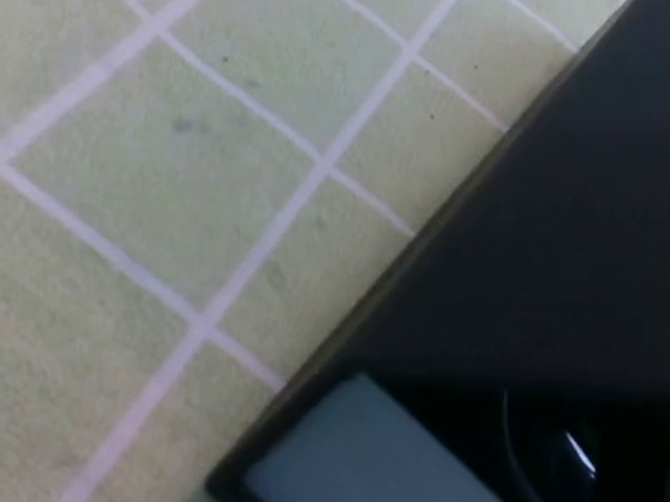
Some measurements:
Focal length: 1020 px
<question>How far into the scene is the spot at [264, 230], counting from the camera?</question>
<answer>16.7 cm</answer>
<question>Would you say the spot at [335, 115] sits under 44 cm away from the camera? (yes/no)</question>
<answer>yes</answer>
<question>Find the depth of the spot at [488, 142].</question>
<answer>21.5 cm</answer>
